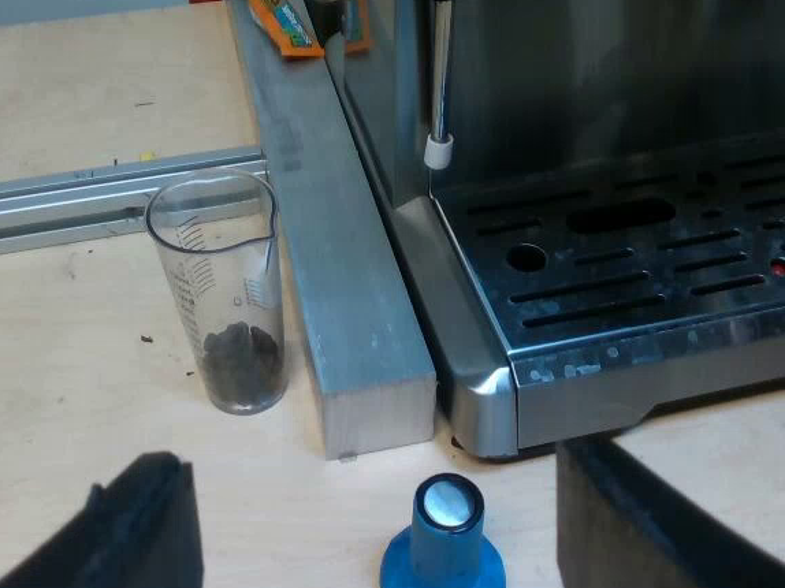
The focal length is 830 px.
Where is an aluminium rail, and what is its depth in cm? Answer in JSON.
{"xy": [32, 207], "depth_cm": 46.5}
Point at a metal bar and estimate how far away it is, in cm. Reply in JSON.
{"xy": [334, 274], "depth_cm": 39.3}
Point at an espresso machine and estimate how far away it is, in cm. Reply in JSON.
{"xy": [595, 181], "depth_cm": 42.6}
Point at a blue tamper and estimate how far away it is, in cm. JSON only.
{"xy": [445, 561], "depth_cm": 29.5}
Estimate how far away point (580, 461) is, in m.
0.106
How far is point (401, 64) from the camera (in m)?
0.377
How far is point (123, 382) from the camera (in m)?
0.416
